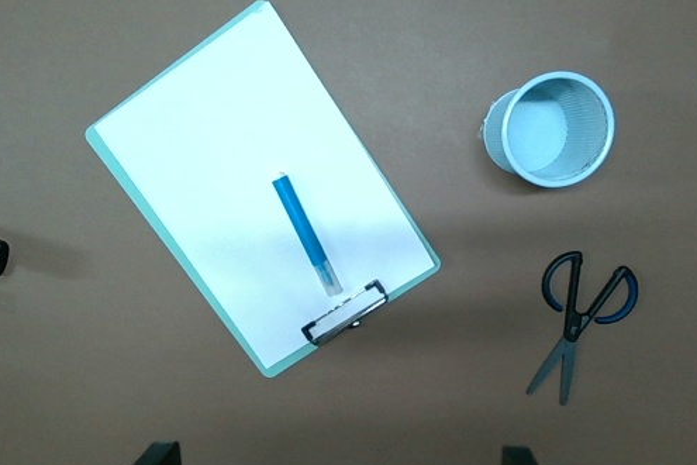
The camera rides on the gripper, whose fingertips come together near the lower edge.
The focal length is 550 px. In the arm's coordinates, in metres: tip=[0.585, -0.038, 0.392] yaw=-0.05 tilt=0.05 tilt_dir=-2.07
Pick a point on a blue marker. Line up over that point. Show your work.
Blue marker: pixel (311, 244)
Going straight down, the gripper lands at: (376, 257)
Gap right in the image ≈ -0.063 m
Gap up in the image ≈ 0.016 m
Image right, in the arm's axes = (cos(yaw), sin(yaw)) = (cos(-0.05), sin(-0.05)) = (0.999, -0.050)
Image up, in the arm's axes = (-sin(yaw), cos(yaw)) = (0.050, 0.999)
Move = gap right · image right + gap up · image up = -0.063 · (0.999, -0.050) + 0.016 · (0.050, 0.999) = (-0.062, 0.019) m
New position = tip + move = (0.585, -0.038) + (-0.062, 0.019) = (0.523, -0.019) m
Distance to move = √((-0.062)² + 0.019²) = 0.065 m
Already lined up (within 0.02 m)? 0.065 ≥ 0.02, so no
